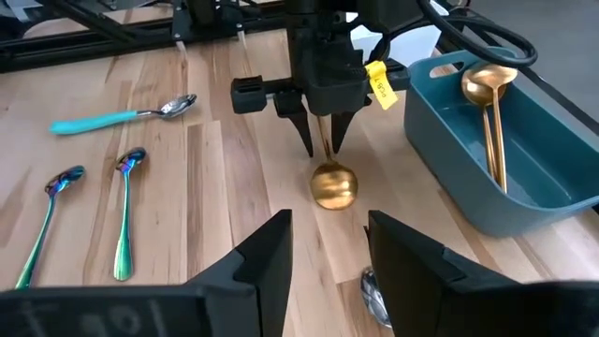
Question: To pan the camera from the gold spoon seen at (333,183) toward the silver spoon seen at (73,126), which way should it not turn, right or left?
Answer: right

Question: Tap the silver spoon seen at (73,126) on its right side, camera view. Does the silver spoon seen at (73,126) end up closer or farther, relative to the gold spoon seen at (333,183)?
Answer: farther

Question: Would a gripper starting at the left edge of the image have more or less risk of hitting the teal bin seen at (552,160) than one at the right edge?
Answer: less

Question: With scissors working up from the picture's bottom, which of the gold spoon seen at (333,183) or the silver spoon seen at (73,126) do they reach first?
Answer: the gold spoon

